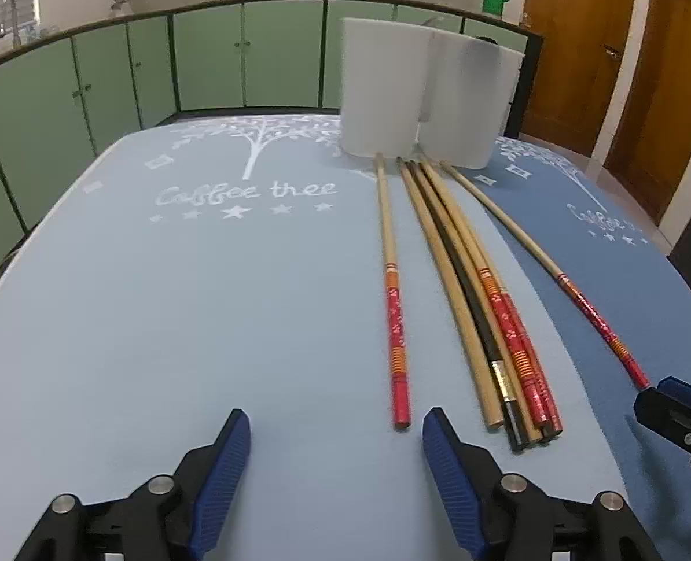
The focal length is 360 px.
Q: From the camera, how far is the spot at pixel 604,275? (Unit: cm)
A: 21.1 centimetres
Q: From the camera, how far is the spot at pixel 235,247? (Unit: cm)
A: 19.3 centimetres
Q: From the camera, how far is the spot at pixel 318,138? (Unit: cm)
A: 32.1 centimetres
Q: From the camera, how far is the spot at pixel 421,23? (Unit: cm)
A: 151.1 centimetres
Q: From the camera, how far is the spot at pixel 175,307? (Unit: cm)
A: 15.7 centimetres
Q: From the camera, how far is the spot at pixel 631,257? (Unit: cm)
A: 23.8 centimetres
